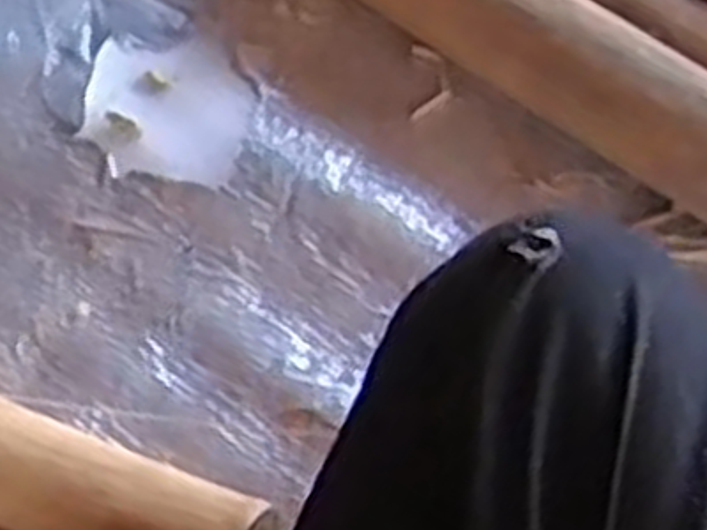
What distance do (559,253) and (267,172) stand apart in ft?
0.93

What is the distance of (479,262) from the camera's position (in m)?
0.55

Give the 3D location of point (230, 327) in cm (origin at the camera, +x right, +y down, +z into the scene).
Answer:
(-6.6, 3.4, 75.7)

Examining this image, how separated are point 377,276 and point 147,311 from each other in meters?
0.13

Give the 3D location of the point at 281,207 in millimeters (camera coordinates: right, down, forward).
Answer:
(-40, -32, 781)

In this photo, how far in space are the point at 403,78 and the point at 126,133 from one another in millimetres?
164

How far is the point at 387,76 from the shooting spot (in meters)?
0.82

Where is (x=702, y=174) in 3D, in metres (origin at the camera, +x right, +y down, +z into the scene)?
(0.180, -0.047, 0.738)

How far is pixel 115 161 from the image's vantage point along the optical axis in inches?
31.31

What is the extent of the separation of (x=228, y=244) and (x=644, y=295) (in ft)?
0.96

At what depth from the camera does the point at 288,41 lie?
2.752 feet

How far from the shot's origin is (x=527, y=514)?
515 millimetres

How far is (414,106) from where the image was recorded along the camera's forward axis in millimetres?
810

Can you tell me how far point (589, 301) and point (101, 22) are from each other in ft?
1.39

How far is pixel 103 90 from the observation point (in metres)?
0.82

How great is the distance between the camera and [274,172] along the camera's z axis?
79.0 cm

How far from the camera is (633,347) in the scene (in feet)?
1.73
